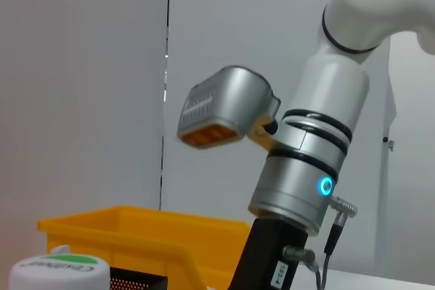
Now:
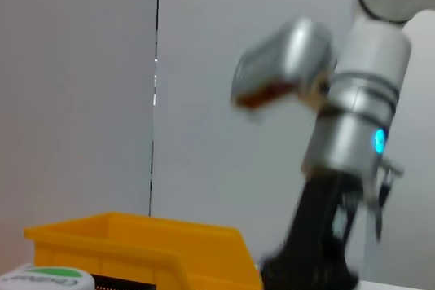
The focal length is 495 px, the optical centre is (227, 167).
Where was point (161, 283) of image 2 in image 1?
[172, 276]
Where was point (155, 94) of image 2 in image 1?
[165, 91]
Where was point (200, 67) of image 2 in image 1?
[211, 62]
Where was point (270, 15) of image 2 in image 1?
[281, 10]
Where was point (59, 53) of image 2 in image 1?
[71, 48]
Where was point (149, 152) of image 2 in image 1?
[159, 147]
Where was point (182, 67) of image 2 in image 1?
[192, 62]
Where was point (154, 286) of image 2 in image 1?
[165, 278]
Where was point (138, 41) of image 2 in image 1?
[149, 37]
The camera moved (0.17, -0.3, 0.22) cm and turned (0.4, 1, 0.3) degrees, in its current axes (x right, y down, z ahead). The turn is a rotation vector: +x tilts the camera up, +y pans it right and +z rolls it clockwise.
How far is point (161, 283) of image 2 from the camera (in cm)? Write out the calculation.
Same point in image 1: (172, 276)
Lens distortion: small
With the camera's turn undone = (172, 276) rotated by (-0.4, -1, -0.3) degrees = (164, 280)
Disparity in x = 164 − 161 = 3 px, too small to triangulate
Depth by eye ≈ 44.8 cm
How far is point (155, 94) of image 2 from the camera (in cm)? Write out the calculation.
Same point in image 1: (165, 91)
Lens distortion: small
With the camera's turn undone = (165, 91) rotated by (-0.4, -1, -0.3) degrees = (156, 95)
Disparity in x = 156 − 155 = 1 px, too small to triangulate
Depth by eye ≈ 93.5 cm
